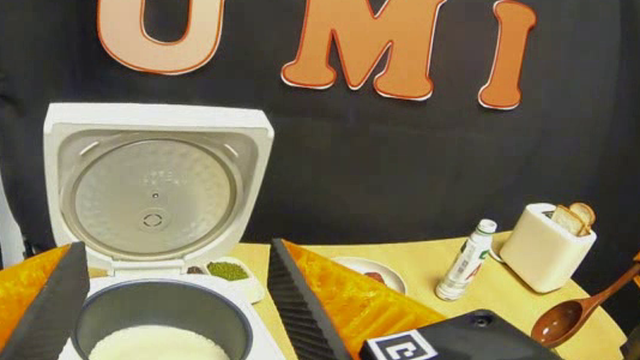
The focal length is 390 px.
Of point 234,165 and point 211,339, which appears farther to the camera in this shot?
point 211,339

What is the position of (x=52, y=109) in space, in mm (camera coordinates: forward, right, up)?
(294, -252, 68)

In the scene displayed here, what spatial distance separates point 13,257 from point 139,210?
3.178ft

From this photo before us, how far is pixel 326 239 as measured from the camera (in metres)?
0.997

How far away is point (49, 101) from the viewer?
73.4 cm

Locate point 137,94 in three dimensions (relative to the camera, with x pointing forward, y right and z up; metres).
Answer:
(0.747, -0.397, 0.208)

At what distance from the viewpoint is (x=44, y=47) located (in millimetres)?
659

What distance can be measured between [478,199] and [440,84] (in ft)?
1.297

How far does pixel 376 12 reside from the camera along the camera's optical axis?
0.735 metres

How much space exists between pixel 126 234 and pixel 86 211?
2.68 inches

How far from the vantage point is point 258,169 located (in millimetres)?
433

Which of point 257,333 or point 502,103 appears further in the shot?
point 502,103

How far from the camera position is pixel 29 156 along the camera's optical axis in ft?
2.584

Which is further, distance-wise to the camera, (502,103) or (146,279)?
(502,103)

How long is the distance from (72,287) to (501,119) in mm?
989

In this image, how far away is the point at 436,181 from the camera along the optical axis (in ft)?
3.159

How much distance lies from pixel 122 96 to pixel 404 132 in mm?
654

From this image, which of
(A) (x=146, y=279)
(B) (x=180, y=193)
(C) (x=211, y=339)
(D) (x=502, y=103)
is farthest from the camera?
(D) (x=502, y=103)

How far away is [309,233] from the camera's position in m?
0.981

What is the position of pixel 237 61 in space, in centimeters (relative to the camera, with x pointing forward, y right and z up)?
(74.0, -16.3, 27.5)

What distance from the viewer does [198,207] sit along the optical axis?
448 mm

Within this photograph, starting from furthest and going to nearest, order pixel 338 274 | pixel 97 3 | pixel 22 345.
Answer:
pixel 97 3 → pixel 338 274 → pixel 22 345

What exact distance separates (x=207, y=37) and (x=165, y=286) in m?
0.550
